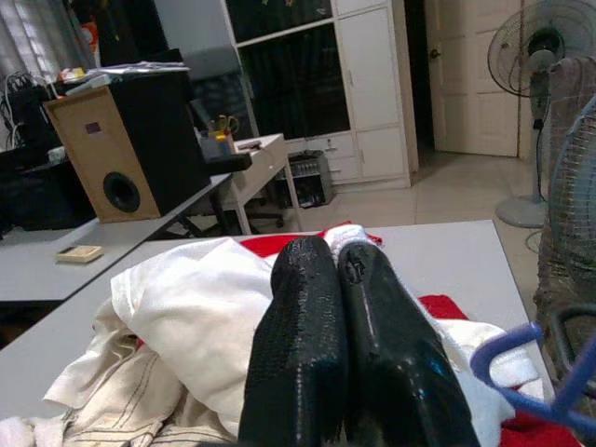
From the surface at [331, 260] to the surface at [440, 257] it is 49.7 cm.
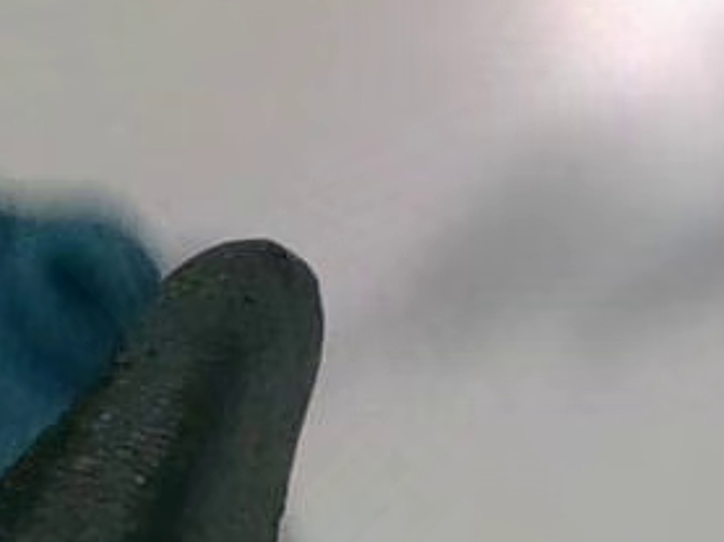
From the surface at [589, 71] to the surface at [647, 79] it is 1.6 cm.
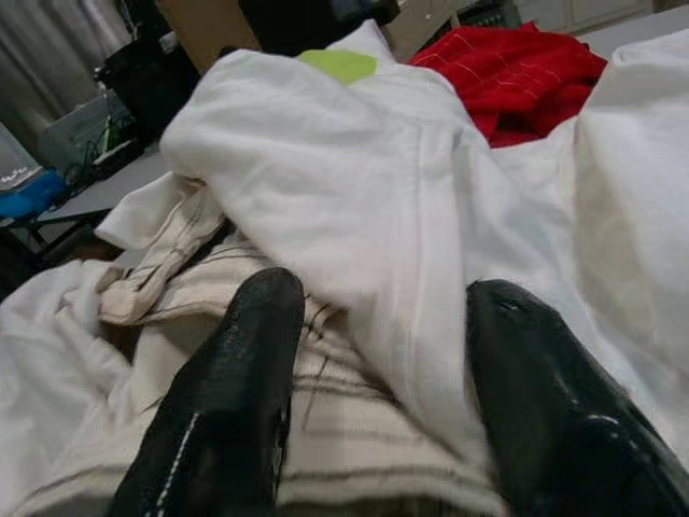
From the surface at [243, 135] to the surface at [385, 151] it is 4.8 cm.
